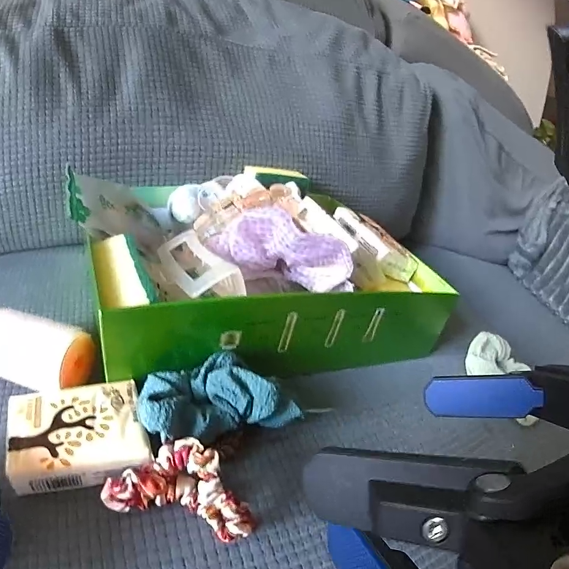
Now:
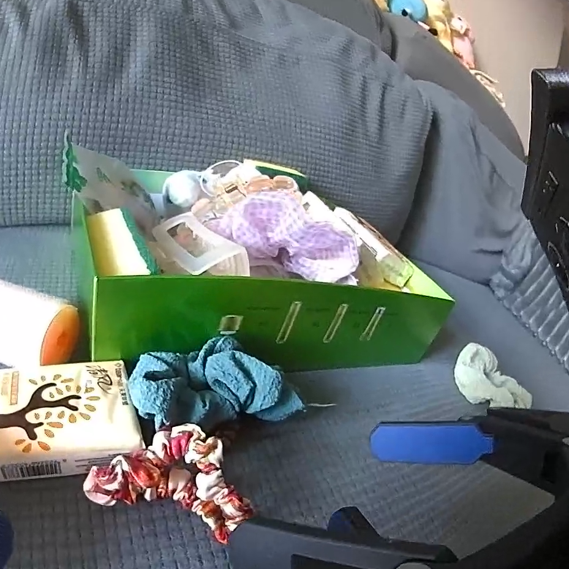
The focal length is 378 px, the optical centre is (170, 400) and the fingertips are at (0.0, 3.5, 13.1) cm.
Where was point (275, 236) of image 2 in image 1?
[271, 249]
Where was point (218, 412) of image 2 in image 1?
[219, 424]
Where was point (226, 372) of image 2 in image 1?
[224, 387]
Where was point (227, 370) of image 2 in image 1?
[225, 385]
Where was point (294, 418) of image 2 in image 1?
[295, 424]
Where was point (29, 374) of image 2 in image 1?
[50, 398]
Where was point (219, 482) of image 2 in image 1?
[218, 488]
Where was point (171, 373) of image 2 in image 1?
[173, 393]
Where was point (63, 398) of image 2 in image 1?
[80, 419]
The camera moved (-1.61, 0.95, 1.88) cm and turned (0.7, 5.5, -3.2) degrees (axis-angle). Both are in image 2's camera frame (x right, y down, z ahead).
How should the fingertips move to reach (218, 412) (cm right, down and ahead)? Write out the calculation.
In image 1: (219, 424)
Lens distortion: small
Without the rotation = (219, 424) rotated by (-0.7, -5.5, 3.2) degrees = (181, 430)
Parallax in x = 181 - 218 = -37 px
Pixels from centre = 181 - 170 = 11 px
Depth = (focal length * move right - pixels from centre * move ahead) / parallax = (378 * (-1.61) - 11 * 1.88) / (-37) = (-608.58 - 20.68) / (-37) = -629.26 / (-37) = 17.0 cm
Right of the camera = (x - centre x) * depth / focal length = (218 - 170) * 17.0 / 378 = 2.2 cm
Down from the camera = (y - centre y) * depth / focal length = (412 - 400) * 17.0 / 378 = 0.5 cm
From the fingertips = (right, down, depth) - fingertips = (2.2, 0.5, 17.0) - (0.0, 3.5, 13.1) = (2.2, -3.0, 3.9) cm
Would the fingertips close on that exact spot? no
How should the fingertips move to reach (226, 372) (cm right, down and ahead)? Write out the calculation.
In image 1: (224, 387)
Lens distortion: small
Without the rotation = (224, 387) rotated by (-0.7, -5.5, 3.2) degrees = (188, 394)
Parallax in x = 188 - 226 = -38 px
Pixels from centre = 188 - 170 = 18 px
Depth = (focal length * move right - pixels from centre * move ahead) / parallax = (378 * (-1.61) - 18 * 1.88) / (-38) = (-608.58 - 33.84) / (-38) = -642.42 / (-38) = 16.9 cm
Right of the camera = (x - centre x) * depth / focal length = (226 - 170) * 16.9 / 378 = 2.5 cm
Down from the camera = (y - centre y) * depth / focal length = (372 - 400) * 16.9 / 378 = -1.3 cm
From the fingertips = (right, down, depth) - fingertips = (2.5, -1.3, 16.9) - (0.0, 3.5, 13.1) = (2.5, -4.8, 3.8) cm
Would the fingertips close on that exact spot? no
